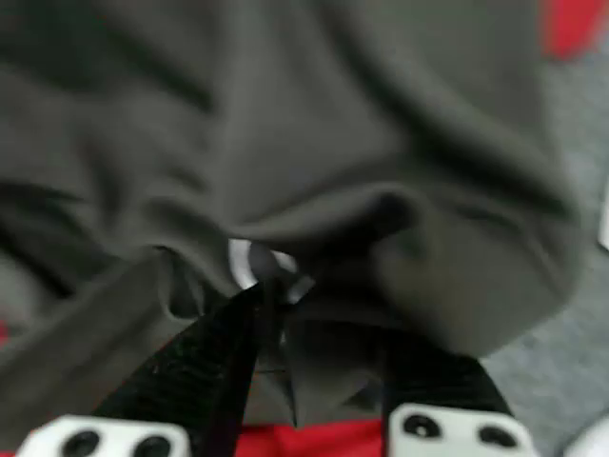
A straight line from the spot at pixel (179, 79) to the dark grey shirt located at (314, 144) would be four centimetres long.
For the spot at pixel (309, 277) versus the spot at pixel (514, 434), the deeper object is the spot at pixel (309, 277).
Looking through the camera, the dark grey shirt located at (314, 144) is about thirteen centimetres away.
